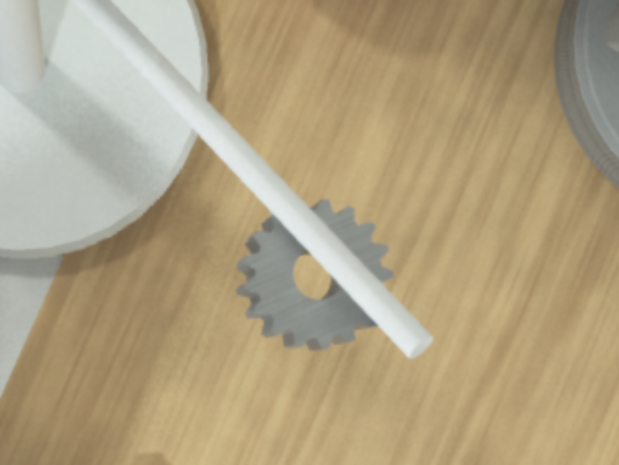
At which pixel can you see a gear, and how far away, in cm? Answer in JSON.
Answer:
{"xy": [283, 295], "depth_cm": 35.8}

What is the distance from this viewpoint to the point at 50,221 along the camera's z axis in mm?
616

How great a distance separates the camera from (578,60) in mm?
633

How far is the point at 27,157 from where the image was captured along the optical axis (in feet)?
2.023

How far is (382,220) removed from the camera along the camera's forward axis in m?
0.649

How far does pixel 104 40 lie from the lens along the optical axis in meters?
0.625

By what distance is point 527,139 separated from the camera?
2.168 feet

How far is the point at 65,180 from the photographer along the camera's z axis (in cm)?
61.8
